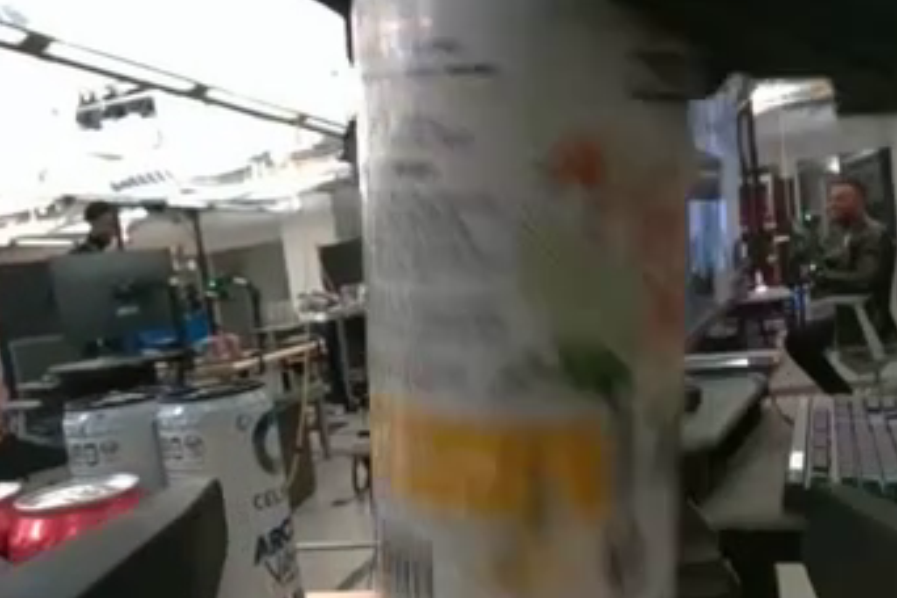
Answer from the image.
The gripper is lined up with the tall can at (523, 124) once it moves 0.1 cm right and 4.7 cm up.
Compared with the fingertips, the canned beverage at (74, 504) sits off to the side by 16.9 cm left.
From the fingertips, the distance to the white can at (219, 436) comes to 31.3 cm.
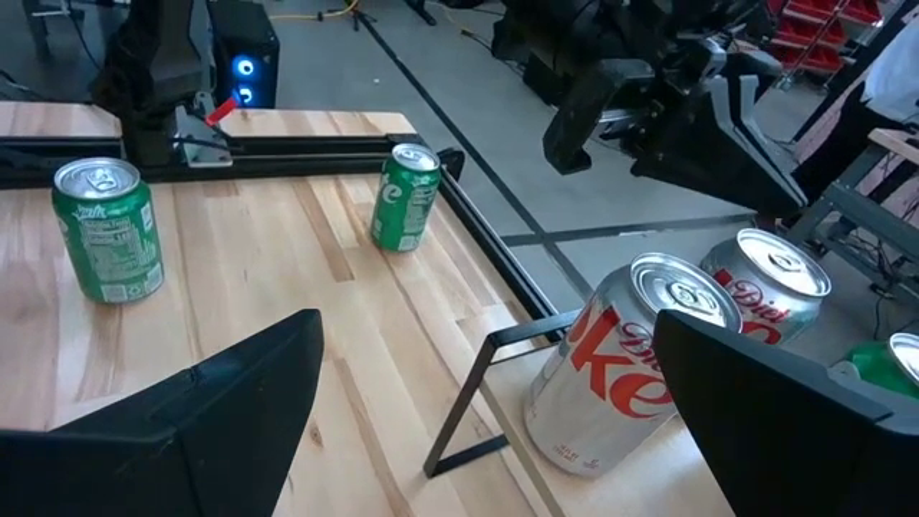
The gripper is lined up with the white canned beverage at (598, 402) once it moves 5.7 cm right and 8.9 cm down.
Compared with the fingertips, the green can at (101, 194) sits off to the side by 27.9 cm left.
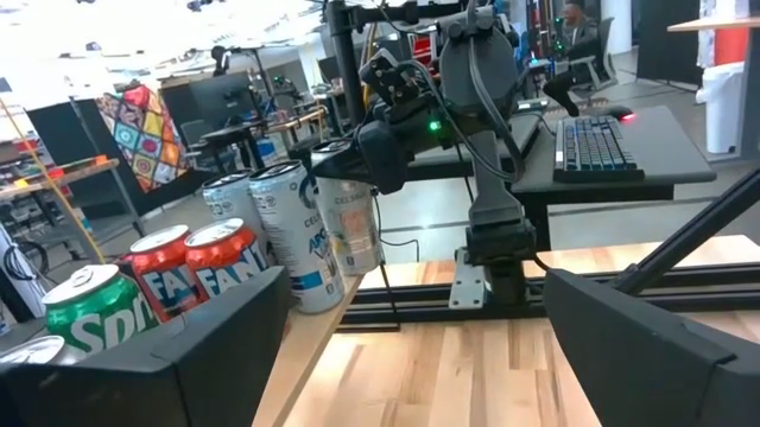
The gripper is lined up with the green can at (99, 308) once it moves 22.8 cm left and 11.0 cm down.
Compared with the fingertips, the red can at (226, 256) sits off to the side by 14.8 cm left.
